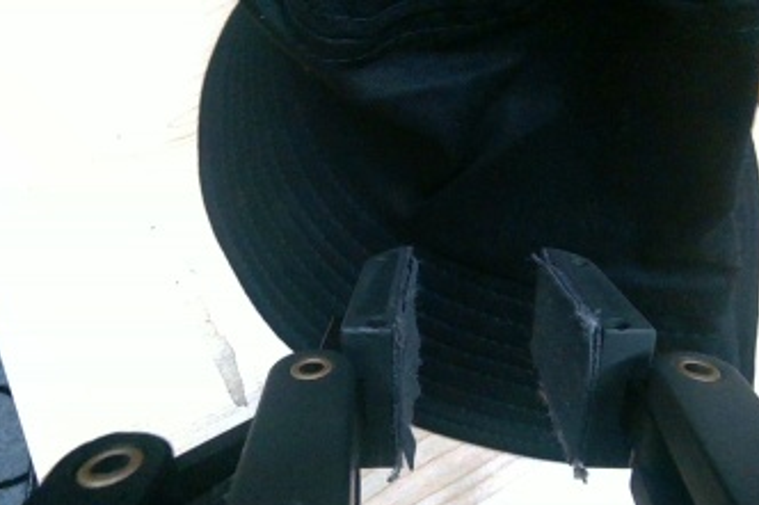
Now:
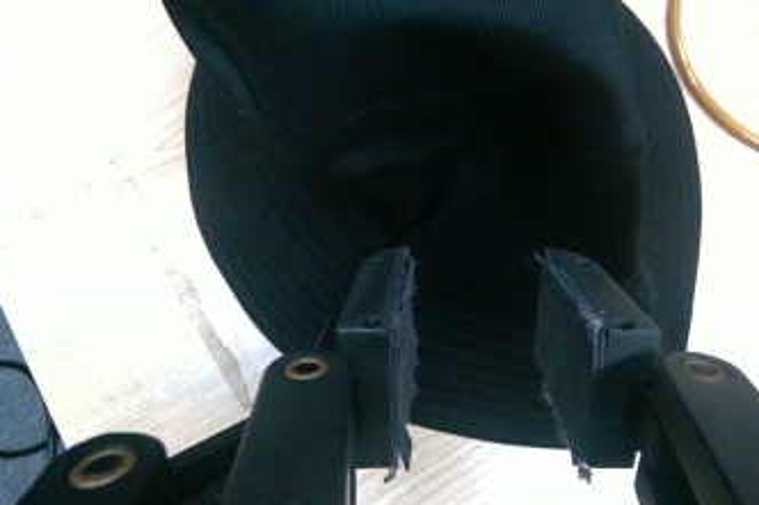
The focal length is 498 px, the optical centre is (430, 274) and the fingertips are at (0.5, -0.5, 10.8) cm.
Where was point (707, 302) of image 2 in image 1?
out of view
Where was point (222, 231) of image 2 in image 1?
[229, 205]
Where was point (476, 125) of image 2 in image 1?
[534, 42]
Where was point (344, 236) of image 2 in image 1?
[363, 206]
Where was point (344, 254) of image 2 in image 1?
[362, 226]
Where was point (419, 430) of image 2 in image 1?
[423, 430]
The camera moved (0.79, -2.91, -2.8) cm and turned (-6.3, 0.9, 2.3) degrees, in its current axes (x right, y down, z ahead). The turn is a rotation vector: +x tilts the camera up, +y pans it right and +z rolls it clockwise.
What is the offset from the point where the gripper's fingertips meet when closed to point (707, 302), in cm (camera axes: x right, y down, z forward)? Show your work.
Match in image 1: out of view, so can't triangulate
Estimated depth ~ 23.5 cm
Right of the camera = (x - centre x) * depth / focal length = (707 - 430) * 23.5 / 498 = 13.1 cm
Down from the camera = (y - centre y) * depth / focal length = (302 - 274) * 23.5 / 498 = 1.3 cm
Offset = (right, down, depth) - fingertips = (13.1, 1.3, 23.5) - (0.5, -0.5, 10.8) = (12.6, 1.8, 12.7) cm
Would closing now pinch that exact spot? no
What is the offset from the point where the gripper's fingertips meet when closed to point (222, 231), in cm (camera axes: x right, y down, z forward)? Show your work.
Match in image 1: (229, 205)
Lens distortion: small
Corrected for the turn = (229, 205) rotated by (6.3, -0.9, -2.3) degrees = (212, 156)
Parallax in y = 156 - 231 = -75 px
Pixels from centre = 156 - 274 = -118 px
Depth = (focal length * move down - pixels from centre * move ahead) / parallax = (498 * (-2.91) - (-118) * (-2.8)) / (-75) = (-1449.18 - 330.4) / (-75) = -1779.58 / (-75) = 23.7 cm
Right of the camera = (x - centre x) * depth / focal length = (222 - 430) * 23.7 / 498 = -9.9 cm
Down from the camera = (y - centre y) * depth / focal length = (231 - 274) * 23.7 / 498 = -2.0 cm
Offset = (right, down, depth) - fingertips = (-9.9, -2.0, 23.7) - (0.5, -0.5, 10.8) = (-10.4, -1.5, 12.9) cm
Would closing now pinch that exact spot? no
